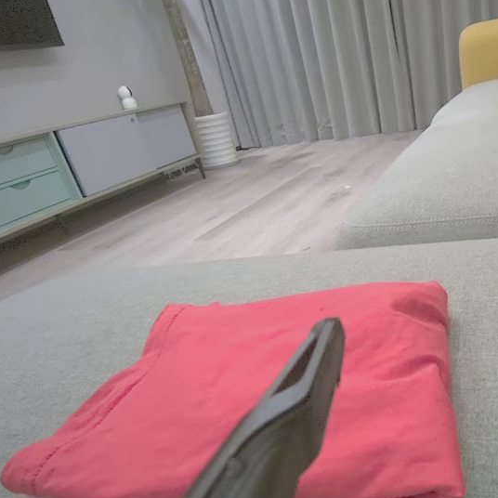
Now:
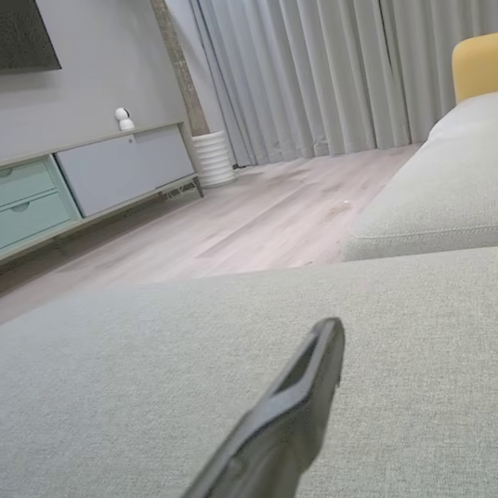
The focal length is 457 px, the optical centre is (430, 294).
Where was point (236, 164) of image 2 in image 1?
[239, 146]
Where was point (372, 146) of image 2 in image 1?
[376, 130]
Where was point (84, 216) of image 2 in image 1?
[84, 196]
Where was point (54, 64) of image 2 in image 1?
[56, 40]
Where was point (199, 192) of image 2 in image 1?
[201, 174]
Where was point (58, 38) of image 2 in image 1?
[60, 15]
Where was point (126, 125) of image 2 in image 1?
[129, 104]
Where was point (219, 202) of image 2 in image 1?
[221, 184]
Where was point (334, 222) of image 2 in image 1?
[334, 207]
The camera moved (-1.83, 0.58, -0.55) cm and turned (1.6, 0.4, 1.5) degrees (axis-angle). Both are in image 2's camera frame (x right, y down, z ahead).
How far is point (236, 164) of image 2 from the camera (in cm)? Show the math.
In image 1: (239, 146)
Lens distortion: small
With the camera's turn undone = (239, 146) rotated by (-1.6, -0.4, -1.5) degrees = (233, 165)
Shift in x = 233 - 236 = -3 px, too small to triangulate
Estimated depth ≈ 414.2 cm
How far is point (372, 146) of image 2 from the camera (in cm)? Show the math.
In image 1: (376, 130)
Lens distortion: small
With the camera's turn undone = (376, 130) rotated by (-1.6, -0.4, -1.5) degrees = (369, 146)
Shift in x = 369 - 372 = -3 px, too small to triangulate
Estimated depth ≈ 393.3 cm
